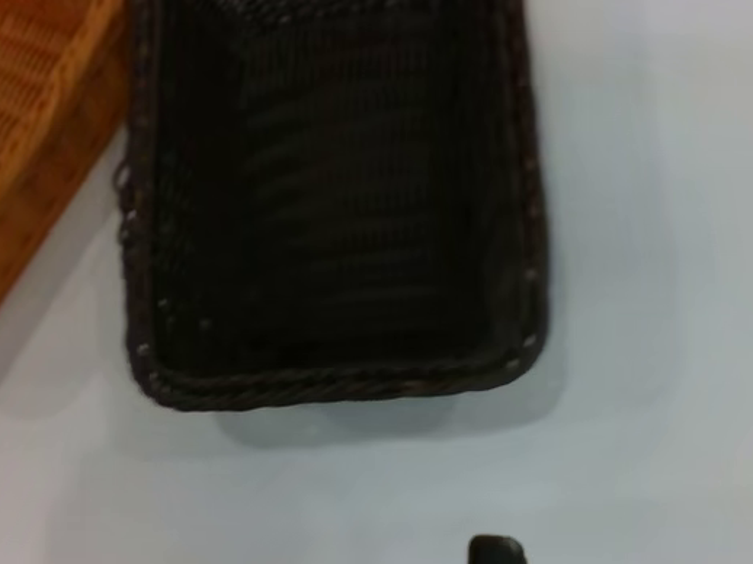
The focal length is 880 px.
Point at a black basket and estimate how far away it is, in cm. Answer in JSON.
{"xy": [335, 233], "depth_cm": 52.4}
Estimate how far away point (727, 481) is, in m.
0.452
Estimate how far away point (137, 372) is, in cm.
42.6
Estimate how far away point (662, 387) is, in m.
0.470
